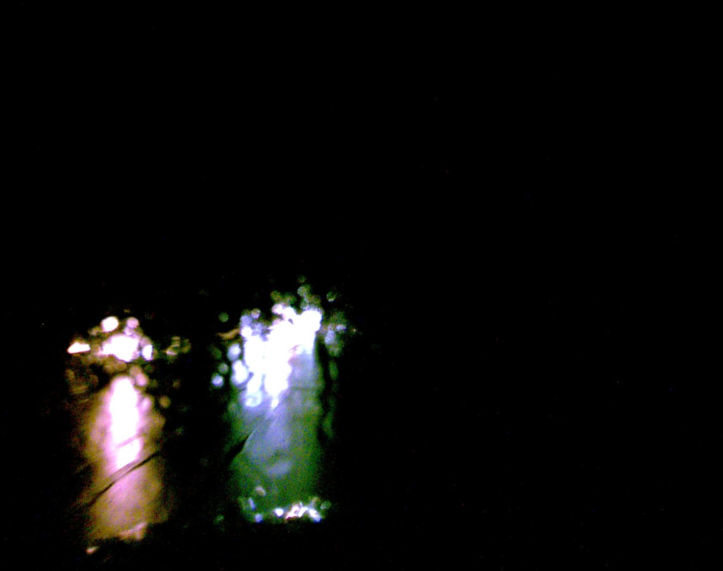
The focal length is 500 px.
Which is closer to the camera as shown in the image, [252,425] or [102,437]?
[102,437]

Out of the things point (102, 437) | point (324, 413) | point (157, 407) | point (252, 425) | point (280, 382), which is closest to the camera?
point (102, 437)

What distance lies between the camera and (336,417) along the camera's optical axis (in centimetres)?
784

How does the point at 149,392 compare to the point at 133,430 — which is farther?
the point at 149,392

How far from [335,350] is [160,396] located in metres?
16.4

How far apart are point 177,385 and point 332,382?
3745 millimetres

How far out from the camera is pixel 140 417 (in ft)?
25.5

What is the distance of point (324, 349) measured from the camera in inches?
1093

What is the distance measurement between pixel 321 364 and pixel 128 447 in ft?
38.3

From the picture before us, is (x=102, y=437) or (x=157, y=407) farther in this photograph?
(x=157, y=407)

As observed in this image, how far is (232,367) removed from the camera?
1682 centimetres

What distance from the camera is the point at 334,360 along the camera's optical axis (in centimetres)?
1951

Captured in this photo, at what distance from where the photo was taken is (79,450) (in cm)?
563

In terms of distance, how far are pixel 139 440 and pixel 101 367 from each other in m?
9.78

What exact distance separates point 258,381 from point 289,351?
39.7 ft

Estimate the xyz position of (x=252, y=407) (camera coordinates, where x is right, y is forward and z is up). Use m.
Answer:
(-1.95, 8.53, -2.16)

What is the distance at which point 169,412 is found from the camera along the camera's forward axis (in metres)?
8.13

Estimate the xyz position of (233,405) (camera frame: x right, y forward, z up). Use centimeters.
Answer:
(-239, 885, -221)

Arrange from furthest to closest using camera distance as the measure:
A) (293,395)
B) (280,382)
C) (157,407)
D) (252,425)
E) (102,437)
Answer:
(280,382), (293,395), (157,407), (252,425), (102,437)

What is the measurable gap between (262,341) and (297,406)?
64.7 feet

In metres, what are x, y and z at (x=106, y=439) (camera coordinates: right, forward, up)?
(-3.44, 6.32, -2.04)

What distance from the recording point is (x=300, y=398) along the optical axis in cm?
981

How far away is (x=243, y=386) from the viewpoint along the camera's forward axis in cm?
1176
